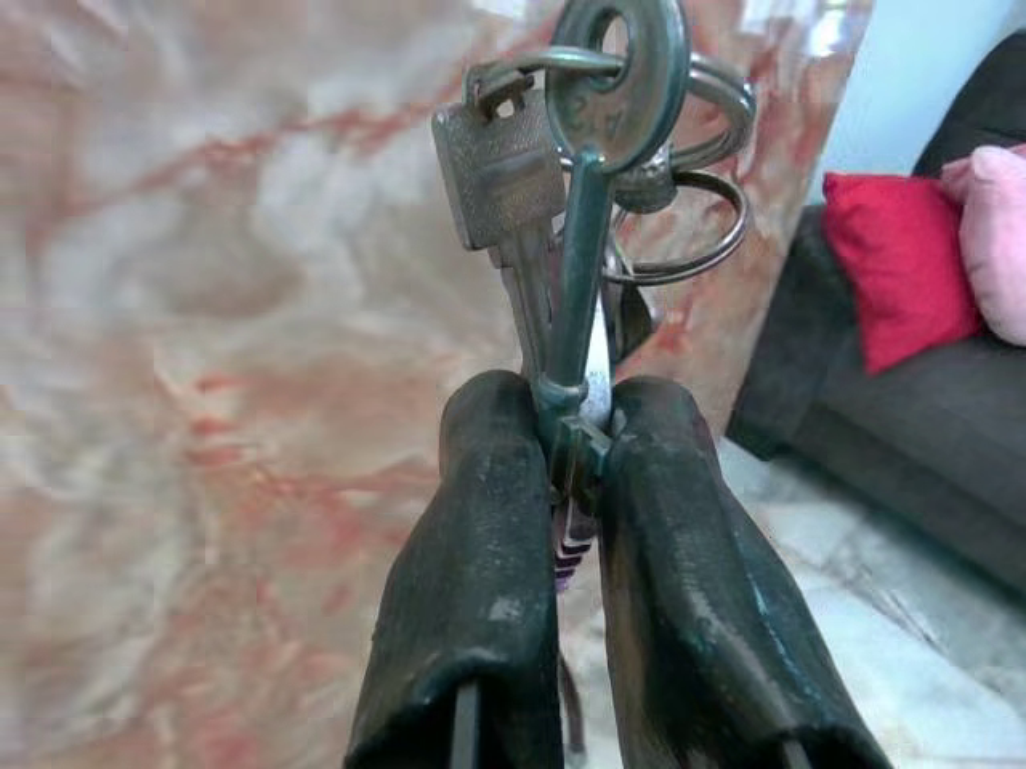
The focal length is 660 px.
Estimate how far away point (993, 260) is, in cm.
106.7
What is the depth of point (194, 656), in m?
0.393
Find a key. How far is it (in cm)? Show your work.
Position in the image: (500, 161)
Opposite edges: (484, 102), (546, 344)
Apparent size = sqrt((546 - 484)**2 + (344 - 102)**2) = 250 px
True size ~ 3.3 cm
Depth = focal length * true size / apparent size = 660 * 3.3 / 250 = 8.7 cm
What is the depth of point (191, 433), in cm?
32.0
